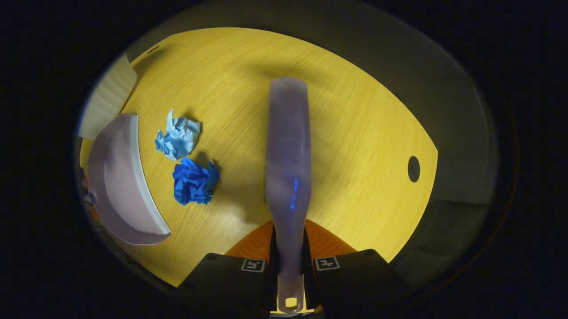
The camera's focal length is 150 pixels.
Now determine: the spot at (316,118) or the spot at (339,252), which is farther from the camera?
the spot at (316,118)
Can you estimate how far the spot at (356,254) is from the spot at (316,118)?
approximately 17 cm
Compute the depth of the spot at (245,250) in camera coordinates.
approximately 8 cm
Estimate the camera's range to the spot at (356,254).
approximately 6 cm
does the camera sit more than 20 cm from the spot at (252,254)
Write 1 for yes and 0 for no.
0
depth of the spot at (243,248)
approximately 8 cm
